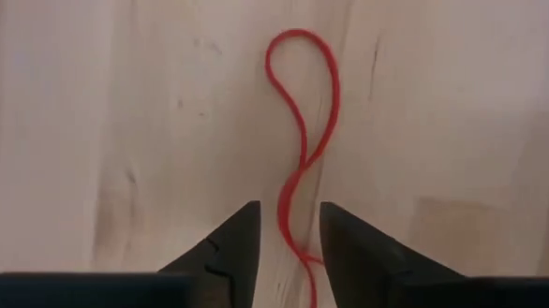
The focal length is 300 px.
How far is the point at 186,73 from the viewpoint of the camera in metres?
0.12

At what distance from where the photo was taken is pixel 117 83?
0.12 metres

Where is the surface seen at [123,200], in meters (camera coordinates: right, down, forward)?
(-0.065, 0.020, 0.127)

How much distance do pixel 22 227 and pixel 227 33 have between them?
119 mm

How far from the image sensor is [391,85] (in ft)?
0.44

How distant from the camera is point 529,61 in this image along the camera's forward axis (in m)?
0.14

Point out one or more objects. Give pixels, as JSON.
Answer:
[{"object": "red rubber band", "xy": [304, 131]}]

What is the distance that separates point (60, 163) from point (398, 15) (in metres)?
0.15

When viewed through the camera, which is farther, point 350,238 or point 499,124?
point 499,124

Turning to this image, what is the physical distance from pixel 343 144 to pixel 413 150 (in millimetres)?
33

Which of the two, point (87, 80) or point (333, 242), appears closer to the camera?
point (333, 242)

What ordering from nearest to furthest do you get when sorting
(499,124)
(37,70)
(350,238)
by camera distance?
(350,238) < (37,70) < (499,124)

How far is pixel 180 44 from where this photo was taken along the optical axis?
0.403 ft

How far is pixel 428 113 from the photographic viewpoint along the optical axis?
0.448 feet

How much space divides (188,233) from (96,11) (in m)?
0.10

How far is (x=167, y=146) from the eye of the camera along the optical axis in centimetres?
12.7

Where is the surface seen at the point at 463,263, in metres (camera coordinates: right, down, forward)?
(0.091, 0.053, 0.146)

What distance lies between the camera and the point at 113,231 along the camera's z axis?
128mm
